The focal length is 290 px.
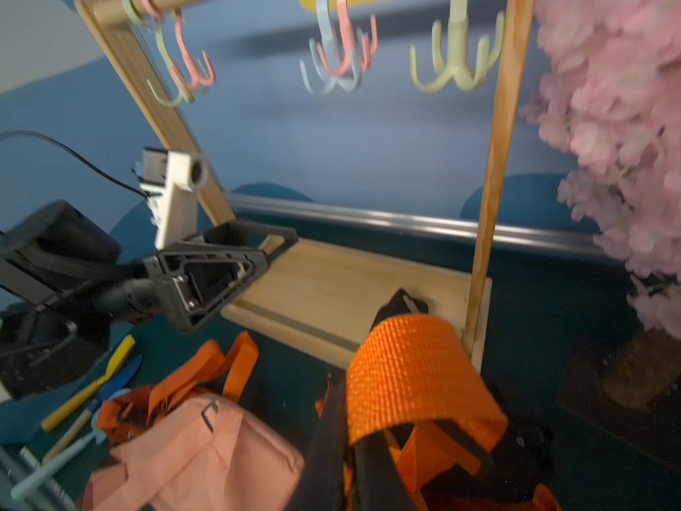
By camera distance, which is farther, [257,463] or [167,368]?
[167,368]

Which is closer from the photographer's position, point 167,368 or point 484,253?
point 484,253

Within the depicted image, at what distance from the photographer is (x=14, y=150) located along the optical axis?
582 mm

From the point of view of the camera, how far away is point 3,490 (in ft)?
1.66

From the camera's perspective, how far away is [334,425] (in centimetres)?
7.6

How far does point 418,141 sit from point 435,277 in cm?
27.0

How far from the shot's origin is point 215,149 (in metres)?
0.85

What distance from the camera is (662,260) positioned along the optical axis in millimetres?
261

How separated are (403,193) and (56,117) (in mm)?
807

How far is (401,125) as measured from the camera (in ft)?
1.88

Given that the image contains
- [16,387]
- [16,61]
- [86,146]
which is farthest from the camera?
[86,146]

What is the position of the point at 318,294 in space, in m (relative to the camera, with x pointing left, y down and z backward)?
(0.054, 0.086, -0.701)

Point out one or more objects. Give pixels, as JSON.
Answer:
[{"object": "green hook", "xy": [453, 67]}]

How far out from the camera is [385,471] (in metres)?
0.07

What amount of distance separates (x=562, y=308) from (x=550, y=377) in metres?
0.14

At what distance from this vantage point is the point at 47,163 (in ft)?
2.06

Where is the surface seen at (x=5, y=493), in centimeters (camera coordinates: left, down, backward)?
(57.1, 37.8, -50.4)

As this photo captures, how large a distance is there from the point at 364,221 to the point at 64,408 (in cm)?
78.0
